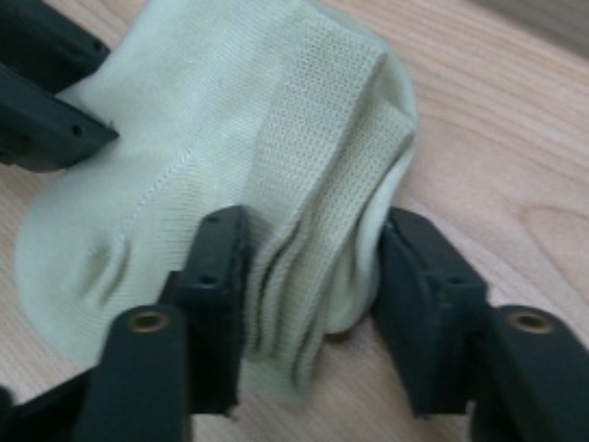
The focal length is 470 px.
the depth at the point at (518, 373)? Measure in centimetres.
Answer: Approximately 5.9 cm.
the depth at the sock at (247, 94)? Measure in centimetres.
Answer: Approximately 10.4 cm.
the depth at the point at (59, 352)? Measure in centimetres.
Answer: Approximately 10.4 cm.
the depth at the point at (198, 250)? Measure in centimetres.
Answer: Approximately 7.8 cm.
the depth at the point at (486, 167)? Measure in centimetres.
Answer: Approximately 11.8 cm.
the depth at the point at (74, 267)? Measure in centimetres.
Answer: Approximately 10.1 cm.
